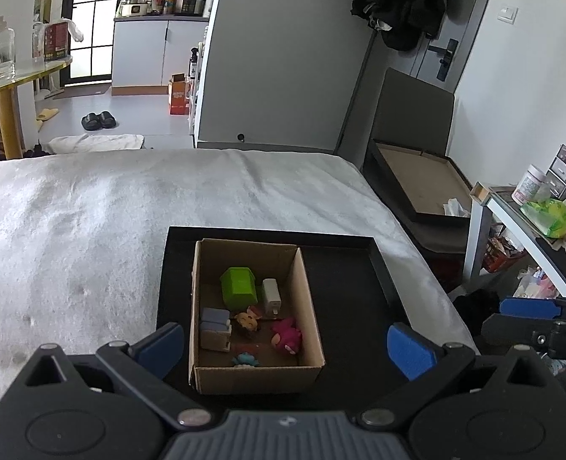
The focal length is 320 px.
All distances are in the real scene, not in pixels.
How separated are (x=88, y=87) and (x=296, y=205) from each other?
2.860m

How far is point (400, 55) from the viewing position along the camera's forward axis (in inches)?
52.29

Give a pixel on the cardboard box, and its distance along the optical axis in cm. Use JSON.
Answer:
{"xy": [256, 315], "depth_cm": 42.7}

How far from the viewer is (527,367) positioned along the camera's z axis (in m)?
0.066

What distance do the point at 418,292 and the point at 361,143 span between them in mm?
1346

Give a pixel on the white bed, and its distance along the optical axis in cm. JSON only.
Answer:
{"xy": [79, 231], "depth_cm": 51.3}

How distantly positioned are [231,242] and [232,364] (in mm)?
167

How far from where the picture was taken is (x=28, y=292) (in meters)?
0.374

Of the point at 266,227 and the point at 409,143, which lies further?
the point at 409,143

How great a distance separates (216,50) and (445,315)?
5.025 ft

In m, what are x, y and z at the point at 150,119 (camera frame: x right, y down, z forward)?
(-0.939, -0.799, 2.004)

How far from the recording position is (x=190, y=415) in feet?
0.187

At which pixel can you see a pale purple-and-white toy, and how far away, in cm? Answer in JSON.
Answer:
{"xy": [215, 329], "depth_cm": 37.1}

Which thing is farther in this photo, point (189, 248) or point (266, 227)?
point (266, 227)

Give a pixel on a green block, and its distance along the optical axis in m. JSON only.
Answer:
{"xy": [239, 286], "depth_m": 0.427}

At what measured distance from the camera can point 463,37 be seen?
3.067ft

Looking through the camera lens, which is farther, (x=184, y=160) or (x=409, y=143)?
(x=409, y=143)

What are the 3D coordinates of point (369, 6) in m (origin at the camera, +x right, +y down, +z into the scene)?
(0.392, -1.047, 1.143)

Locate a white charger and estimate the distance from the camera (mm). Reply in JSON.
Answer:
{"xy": [270, 295], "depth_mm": 441}

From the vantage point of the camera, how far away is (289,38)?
1.438m

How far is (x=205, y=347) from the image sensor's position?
14.88 inches

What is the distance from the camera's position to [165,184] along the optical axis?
691 millimetres

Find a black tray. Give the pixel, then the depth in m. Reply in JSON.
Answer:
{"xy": [353, 302], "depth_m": 0.518}
